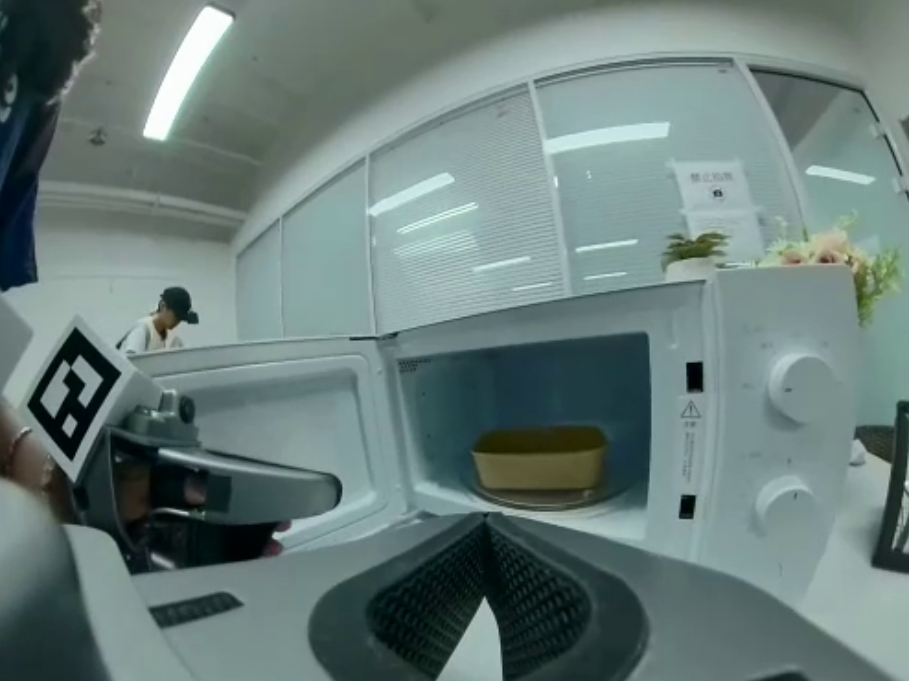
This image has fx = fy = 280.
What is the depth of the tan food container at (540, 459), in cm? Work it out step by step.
Physical size ≈ 15.3 cm
Opposite edges: (473, 460), (604, 457)
Size in the image = √((604 - 473)² + (460 - 457)²) = 131 px
Distance from the camera = focal length × physical size / size in the image = 280 × 15.3 / 131 = 32.7 cm
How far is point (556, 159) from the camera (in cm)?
106.4
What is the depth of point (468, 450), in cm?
45.5
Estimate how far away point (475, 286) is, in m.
1.279
